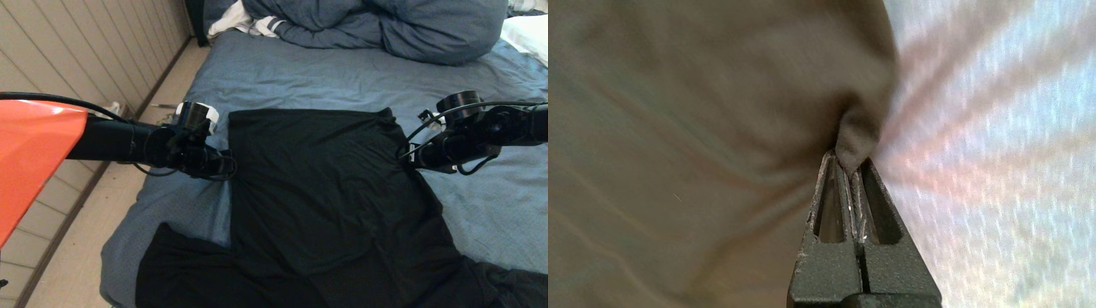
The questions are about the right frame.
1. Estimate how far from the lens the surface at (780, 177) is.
~14.2 centimeters
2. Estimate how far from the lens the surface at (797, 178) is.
~14.1 centimeters
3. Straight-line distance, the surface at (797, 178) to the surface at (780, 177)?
~0.9 centimeters
